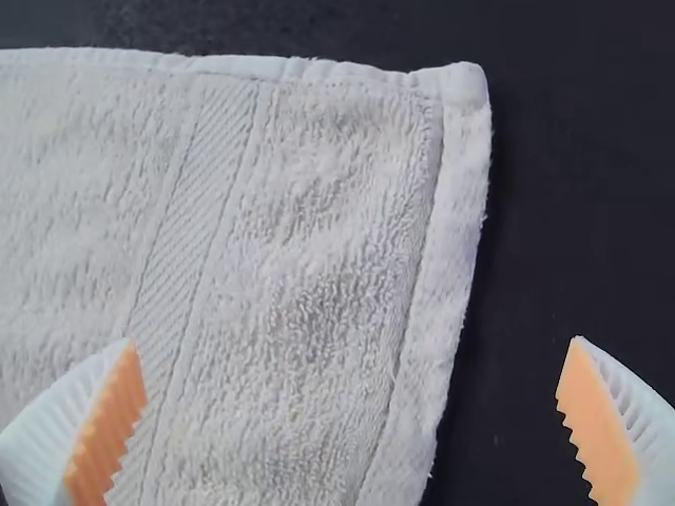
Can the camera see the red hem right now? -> No.
I'd like the distance from the camera to the point at (162, 45). -> 7.5 inches.
Tell me the distance between the camera and the outer hem located at (454, 265). -> 5.9 inches.
How far is the point at (243, 290) from where the picture was taken? -> 6.2 inches.
